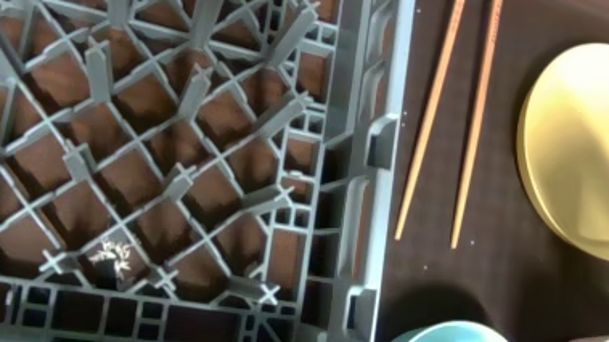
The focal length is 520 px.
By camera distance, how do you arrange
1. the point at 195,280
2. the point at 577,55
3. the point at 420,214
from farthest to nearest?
the point at 577,55 > the point at 420,214 > the point at 195,280

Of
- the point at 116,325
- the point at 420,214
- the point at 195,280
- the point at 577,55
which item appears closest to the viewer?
the point at 116,325

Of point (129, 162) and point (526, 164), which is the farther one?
point (526, 164)

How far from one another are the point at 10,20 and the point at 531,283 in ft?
1.392

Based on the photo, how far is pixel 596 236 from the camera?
1.477 feet

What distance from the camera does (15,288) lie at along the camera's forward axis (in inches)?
11.55

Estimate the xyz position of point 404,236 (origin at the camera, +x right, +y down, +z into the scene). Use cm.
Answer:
(7.4, 5.0, 39.5)

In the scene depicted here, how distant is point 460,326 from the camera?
353 mm

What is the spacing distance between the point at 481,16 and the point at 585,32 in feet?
0.367

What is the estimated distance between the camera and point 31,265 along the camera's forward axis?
1.003ft

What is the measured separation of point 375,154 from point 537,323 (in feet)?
0.760

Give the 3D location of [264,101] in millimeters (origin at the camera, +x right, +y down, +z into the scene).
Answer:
(-29, -48, 371)

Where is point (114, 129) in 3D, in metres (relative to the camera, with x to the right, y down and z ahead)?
(-0.123, -0.027, 0.335)

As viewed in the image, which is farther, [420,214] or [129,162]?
[420,214]

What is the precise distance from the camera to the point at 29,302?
0.294 meters

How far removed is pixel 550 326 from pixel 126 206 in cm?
34.6

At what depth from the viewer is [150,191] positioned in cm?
33.7

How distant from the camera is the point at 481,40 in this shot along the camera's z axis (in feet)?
1.457

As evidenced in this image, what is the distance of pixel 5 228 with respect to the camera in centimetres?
30.0

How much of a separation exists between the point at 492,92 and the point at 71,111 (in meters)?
0.323

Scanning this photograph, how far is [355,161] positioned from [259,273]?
10.0cm

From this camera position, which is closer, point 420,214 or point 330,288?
point 330,288

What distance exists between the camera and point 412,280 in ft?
1.287
